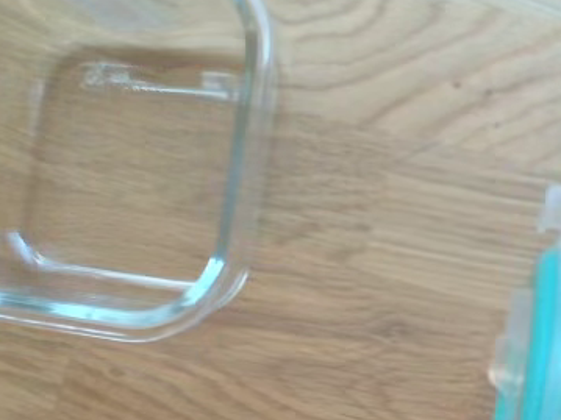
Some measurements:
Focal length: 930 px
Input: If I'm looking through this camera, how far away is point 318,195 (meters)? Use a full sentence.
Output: Along the camera's viewing axis, point 318,195 is 0.34 meters out.
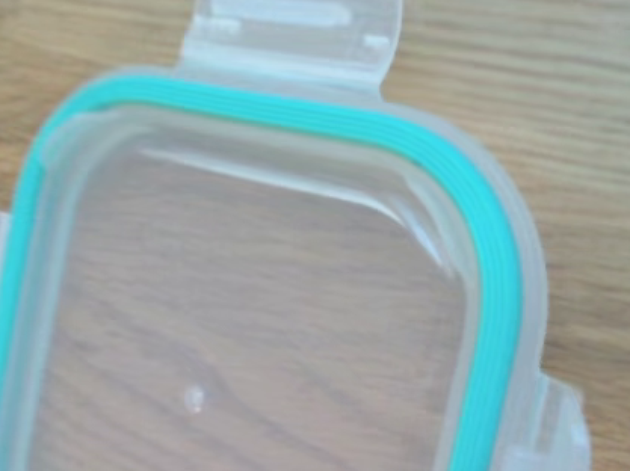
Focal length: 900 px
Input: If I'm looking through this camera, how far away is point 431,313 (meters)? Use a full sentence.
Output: Along the camera's viewing axis, point 431,313 is 0.18 meters out.
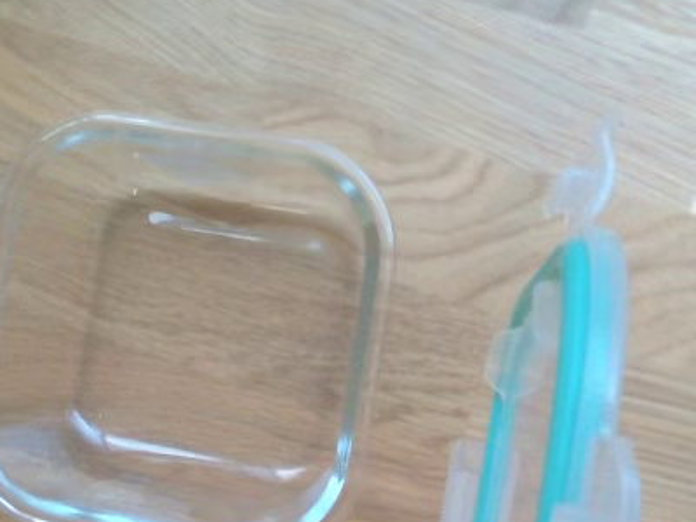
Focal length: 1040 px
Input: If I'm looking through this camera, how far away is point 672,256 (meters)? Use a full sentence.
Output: Along the camera's viewing axis, point 672,256 is 0.35 meters out.
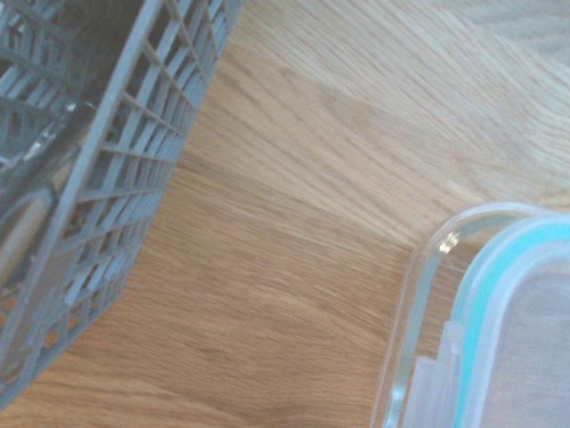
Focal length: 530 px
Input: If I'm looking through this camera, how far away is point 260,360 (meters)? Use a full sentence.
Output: Along the camera's viewing axis, point 260,360 is 0.24 meters out.
